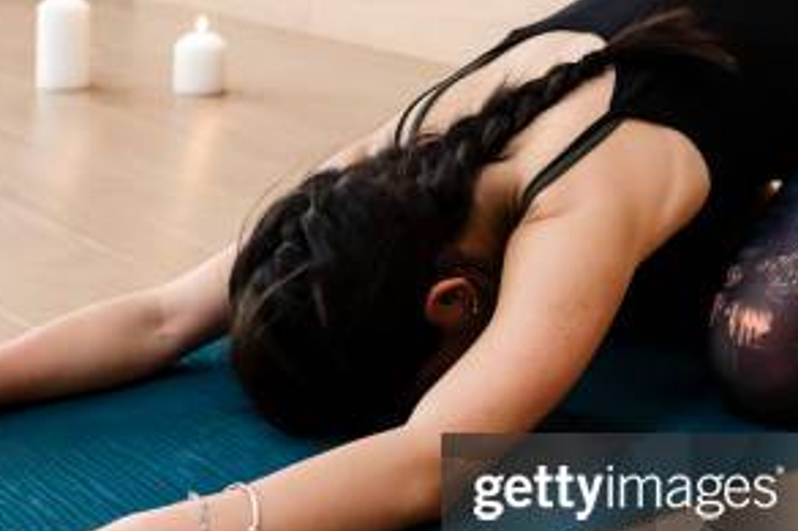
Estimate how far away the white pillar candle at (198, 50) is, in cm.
330.7
